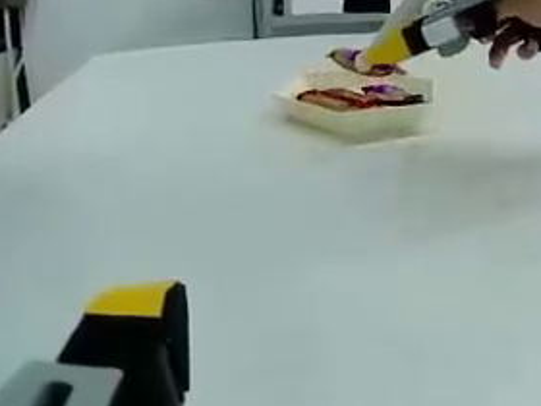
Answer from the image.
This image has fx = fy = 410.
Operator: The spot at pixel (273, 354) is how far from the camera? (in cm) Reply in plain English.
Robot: It's roughly 21.5 cm from the lens.
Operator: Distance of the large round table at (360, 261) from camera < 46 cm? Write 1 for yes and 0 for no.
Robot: 1
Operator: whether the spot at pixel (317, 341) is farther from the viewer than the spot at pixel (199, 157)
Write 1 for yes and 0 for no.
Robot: 0
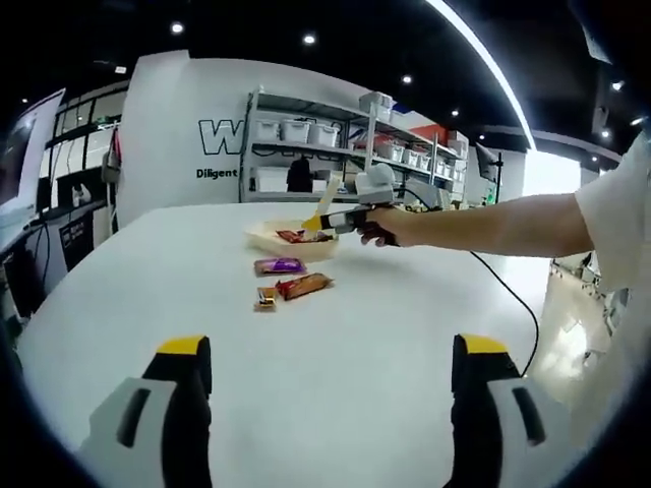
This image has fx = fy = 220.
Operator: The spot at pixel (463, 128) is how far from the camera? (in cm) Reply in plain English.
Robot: It's roughly 374.8 cm from the lens.
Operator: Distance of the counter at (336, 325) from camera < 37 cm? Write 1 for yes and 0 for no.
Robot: 1
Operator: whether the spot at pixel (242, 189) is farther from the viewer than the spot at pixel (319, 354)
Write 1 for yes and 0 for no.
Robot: 1
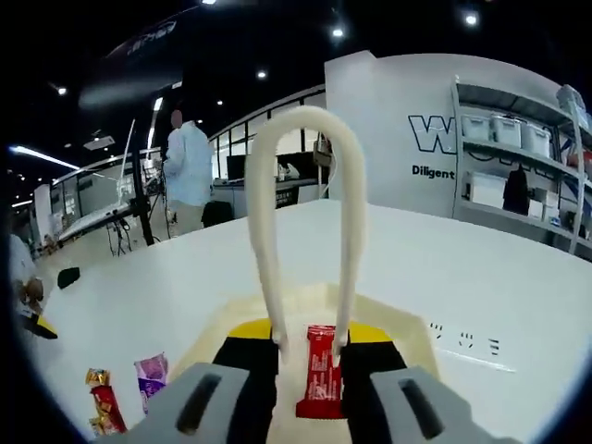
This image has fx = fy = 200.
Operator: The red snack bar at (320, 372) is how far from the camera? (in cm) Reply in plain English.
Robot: It's roughly 12.0 cm from the lens.
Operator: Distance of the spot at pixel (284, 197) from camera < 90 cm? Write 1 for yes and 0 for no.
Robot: 0
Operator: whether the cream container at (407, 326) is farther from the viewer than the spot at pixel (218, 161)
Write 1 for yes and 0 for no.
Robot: 0
